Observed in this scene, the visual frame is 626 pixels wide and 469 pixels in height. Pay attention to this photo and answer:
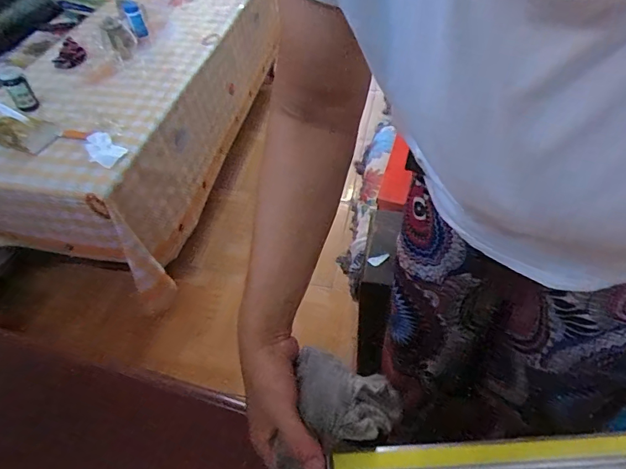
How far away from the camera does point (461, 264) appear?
555mm

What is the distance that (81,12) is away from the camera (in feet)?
5.468

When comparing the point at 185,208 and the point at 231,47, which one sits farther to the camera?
the point at 231,47

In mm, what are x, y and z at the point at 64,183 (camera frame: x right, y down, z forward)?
(-554, -114, 982)

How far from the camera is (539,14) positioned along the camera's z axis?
0.605ft

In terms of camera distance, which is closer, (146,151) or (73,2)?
(146,151)

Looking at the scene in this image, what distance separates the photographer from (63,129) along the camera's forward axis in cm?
113.5

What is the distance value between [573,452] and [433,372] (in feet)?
1.170

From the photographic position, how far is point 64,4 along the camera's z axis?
1.616m

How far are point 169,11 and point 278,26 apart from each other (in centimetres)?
44.5

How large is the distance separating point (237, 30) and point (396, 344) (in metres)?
1.249

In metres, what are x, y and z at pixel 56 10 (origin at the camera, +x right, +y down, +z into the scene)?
(-1.056, -0.922, 1.810)

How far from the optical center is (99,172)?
1.042 meters

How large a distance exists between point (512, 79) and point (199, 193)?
4.095 feet

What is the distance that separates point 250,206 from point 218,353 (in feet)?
1.862

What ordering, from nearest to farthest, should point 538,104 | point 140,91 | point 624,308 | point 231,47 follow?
point 538,104, point 624,308, point 140,91, point 231,47

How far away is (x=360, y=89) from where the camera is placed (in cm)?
40.4

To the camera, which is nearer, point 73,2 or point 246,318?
point 246,318

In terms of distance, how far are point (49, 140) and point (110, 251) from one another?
1.057ft

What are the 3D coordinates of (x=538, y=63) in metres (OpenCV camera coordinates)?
(0.104, -0.079, 0.203)

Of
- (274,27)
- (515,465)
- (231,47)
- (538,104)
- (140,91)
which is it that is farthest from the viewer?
(274,27)

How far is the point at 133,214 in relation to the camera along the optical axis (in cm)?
104.7

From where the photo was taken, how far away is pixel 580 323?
516 mm
